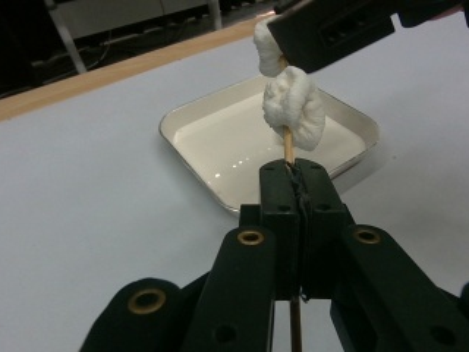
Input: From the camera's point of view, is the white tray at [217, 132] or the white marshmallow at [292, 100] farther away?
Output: the white tray
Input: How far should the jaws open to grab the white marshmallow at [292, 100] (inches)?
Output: 0.9 in
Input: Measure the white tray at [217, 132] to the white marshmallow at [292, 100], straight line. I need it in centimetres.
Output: 21.2 cm
